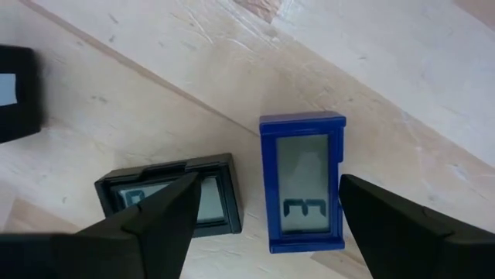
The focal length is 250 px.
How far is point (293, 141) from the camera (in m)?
0.104
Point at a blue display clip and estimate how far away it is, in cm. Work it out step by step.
Pixel: (302, 136)
Opposite edges: (264, 184), (338, 180)
Apparent size = sqrt((338 - 264)^2 + (184 - 180)^2) = 74 px
Physical size ≈ 3.2 cm
Depth = focal length * physical size / apparent size = 250 * 3.2 / 74 = 10.8 cm
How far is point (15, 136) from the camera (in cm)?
11.1
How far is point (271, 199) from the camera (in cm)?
11.0
